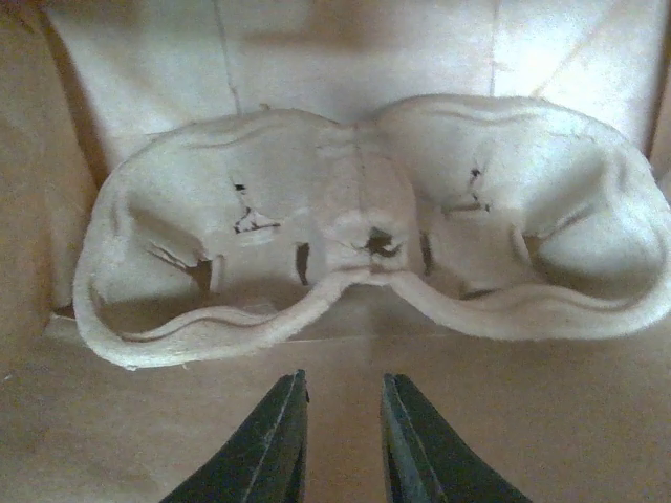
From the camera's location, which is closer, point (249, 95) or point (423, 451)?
point (423, 451)

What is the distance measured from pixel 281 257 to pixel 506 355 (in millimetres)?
134

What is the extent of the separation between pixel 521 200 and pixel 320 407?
162mm

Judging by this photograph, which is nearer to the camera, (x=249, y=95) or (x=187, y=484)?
(x=187, y=484)

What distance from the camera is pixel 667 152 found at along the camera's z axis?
243 mm

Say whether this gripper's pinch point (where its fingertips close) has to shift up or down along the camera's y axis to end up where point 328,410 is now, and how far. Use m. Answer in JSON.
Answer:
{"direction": "down", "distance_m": 0.044}

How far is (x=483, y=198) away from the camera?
0.24 m

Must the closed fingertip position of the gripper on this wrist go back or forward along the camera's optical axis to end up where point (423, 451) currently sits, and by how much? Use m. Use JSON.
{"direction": "back", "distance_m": 0.034}

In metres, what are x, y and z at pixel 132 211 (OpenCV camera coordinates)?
(-0.106, -0.022, 0.217)

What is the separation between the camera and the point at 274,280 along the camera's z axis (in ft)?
0.73

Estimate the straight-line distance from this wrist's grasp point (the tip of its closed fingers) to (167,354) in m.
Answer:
0.12

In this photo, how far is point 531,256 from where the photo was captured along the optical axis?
23.4cm

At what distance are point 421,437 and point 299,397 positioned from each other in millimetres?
32

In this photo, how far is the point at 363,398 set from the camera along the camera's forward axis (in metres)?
0.21

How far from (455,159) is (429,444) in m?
0.20

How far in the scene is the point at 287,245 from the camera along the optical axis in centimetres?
23.0

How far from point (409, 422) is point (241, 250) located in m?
0.18

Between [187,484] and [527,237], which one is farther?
[527,237]

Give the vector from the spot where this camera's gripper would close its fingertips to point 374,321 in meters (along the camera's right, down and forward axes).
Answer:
(0.021, 0.004, 0.128)

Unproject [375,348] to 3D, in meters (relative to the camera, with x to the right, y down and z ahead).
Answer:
(0.024, 0.052, 0.223)

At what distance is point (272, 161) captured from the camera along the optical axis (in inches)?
9.07

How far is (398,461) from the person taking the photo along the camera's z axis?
0.08m

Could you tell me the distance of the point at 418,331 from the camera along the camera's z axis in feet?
0.74

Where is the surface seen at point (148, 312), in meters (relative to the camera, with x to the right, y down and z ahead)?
(-0.095, 0.031, 0.212)

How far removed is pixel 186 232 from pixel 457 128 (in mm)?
163
